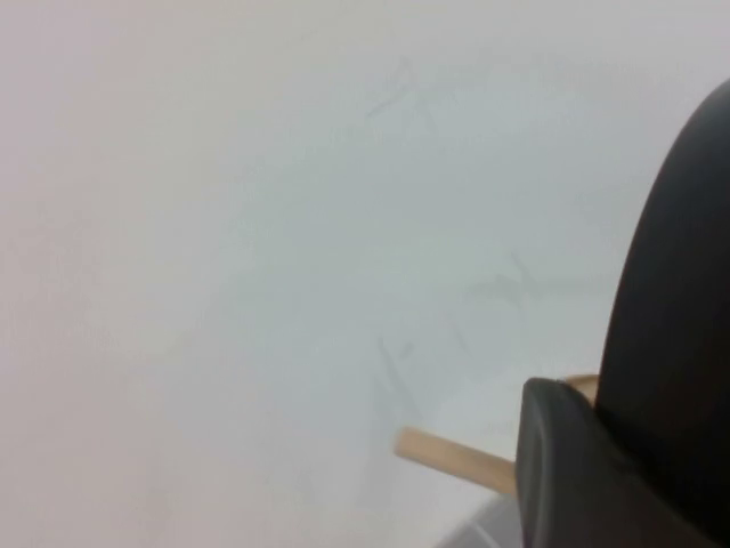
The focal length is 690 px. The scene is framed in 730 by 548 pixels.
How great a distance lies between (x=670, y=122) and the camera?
489 millimetres

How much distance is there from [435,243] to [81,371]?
0.228 meters

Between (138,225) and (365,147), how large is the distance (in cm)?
15.5

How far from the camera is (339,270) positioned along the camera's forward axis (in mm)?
431

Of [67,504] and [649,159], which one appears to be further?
[649,159]

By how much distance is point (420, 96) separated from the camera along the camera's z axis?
47.9 cm

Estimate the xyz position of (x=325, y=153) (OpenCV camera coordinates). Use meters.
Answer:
(-0.021, -0.086, 0.458)

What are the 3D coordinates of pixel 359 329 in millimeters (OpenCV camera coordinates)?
(1, 30, 441)

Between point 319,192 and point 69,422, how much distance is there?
20.3 centimetres

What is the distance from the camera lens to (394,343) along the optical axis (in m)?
0.456

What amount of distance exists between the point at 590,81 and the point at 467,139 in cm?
10.5

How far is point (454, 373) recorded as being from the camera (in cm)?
48.1

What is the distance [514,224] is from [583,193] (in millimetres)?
56

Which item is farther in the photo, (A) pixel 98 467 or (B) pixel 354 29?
(B) pixel 354 29

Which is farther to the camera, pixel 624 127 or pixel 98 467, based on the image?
pixel 624 127

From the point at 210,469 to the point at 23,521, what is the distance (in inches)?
4.14

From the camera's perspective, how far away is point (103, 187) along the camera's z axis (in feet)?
1.441

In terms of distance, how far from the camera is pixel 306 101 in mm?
471

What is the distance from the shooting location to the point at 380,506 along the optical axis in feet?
1.570

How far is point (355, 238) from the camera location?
0.441 meters

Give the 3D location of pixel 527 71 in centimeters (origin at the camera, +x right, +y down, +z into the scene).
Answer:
(12.0, -15.0, 49.3)
